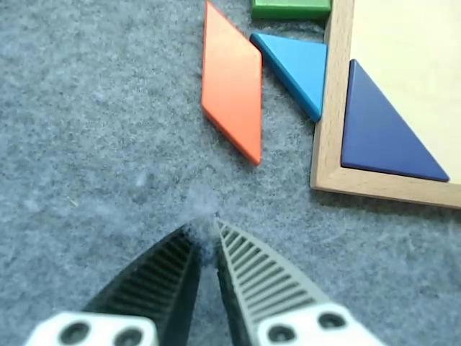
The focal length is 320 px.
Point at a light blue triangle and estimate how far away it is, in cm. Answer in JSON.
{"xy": [297, 61], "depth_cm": 13.9}
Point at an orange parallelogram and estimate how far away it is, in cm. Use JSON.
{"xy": [233, 65], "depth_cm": 13.7}
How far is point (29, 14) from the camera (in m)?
0.147
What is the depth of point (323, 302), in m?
0.081
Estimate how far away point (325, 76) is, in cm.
13.9
